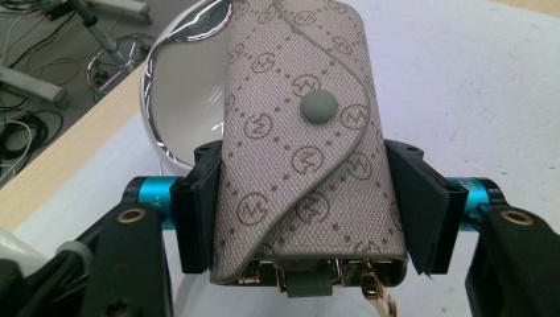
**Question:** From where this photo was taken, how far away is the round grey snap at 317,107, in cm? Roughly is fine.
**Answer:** 7

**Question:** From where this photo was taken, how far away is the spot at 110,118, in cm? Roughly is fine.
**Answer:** 31

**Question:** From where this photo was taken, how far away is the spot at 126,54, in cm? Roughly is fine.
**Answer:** 114

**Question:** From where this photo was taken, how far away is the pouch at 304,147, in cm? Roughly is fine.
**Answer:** 7

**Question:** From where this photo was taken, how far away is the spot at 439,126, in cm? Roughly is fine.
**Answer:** 24

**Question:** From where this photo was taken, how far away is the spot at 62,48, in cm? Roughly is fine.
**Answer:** 139

